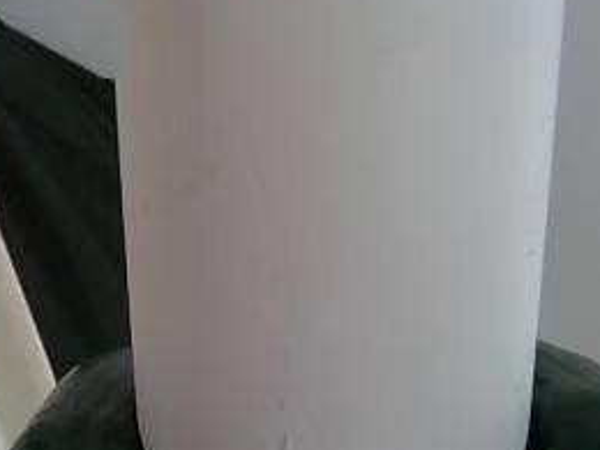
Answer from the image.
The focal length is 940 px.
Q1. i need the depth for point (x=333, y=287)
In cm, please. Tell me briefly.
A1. Maybe 6.3 centimetres.

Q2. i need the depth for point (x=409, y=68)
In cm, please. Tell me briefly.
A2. Maybe 6.3 centimetres.

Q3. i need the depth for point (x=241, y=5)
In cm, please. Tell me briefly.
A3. Maybe 6.3 centimetres.

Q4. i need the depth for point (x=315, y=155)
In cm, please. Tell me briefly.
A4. Maybe 6.3 centimetres.

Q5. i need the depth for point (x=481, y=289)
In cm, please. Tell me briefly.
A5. Maybe 6.6 centimetres.

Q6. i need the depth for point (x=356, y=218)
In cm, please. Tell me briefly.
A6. Maybe 6.3 centimetres.

